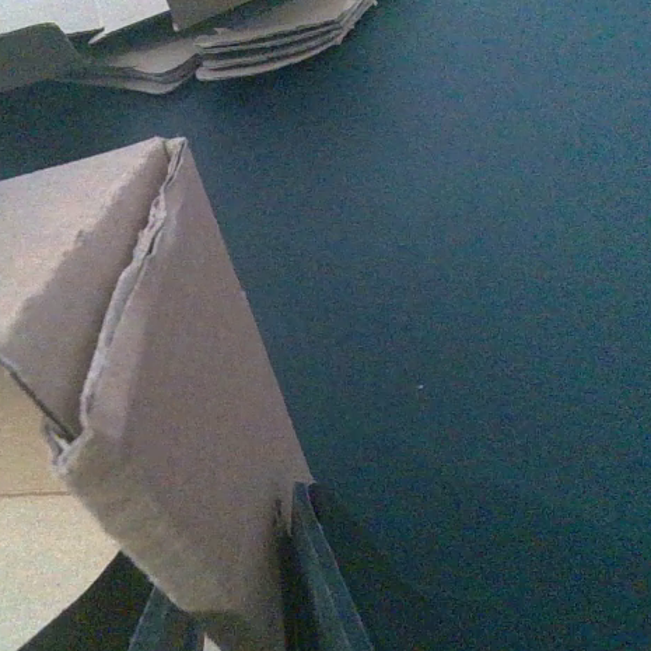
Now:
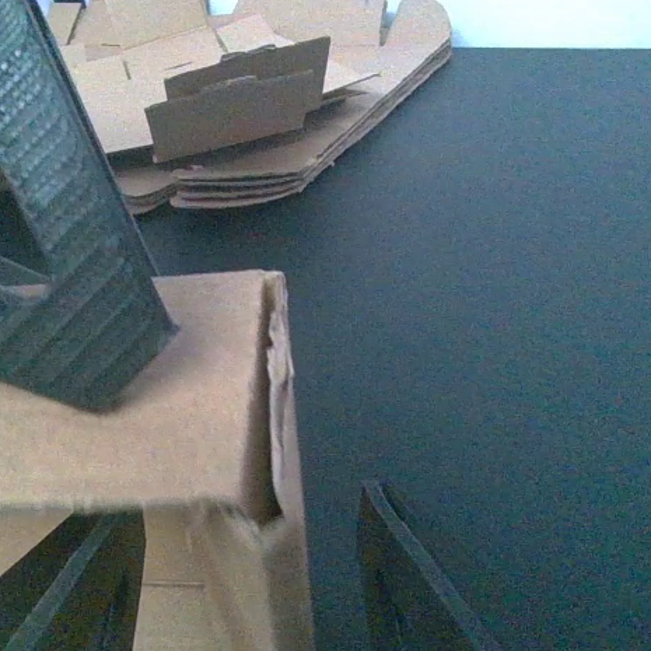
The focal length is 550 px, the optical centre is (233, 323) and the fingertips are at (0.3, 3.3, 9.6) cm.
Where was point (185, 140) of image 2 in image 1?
[200, 0]
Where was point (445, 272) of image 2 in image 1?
[508, 125]
